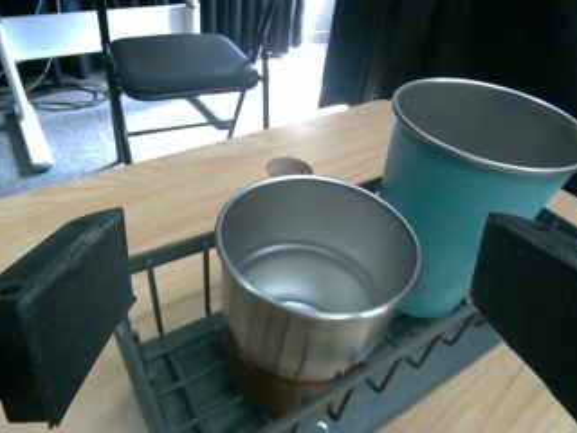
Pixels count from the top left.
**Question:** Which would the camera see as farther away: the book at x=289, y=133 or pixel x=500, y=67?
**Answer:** no book in view

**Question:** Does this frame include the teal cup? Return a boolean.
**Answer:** true

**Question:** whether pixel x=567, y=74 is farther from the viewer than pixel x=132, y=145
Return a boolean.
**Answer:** false

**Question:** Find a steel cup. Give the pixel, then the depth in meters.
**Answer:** x=316, y=278, 0.19 meters

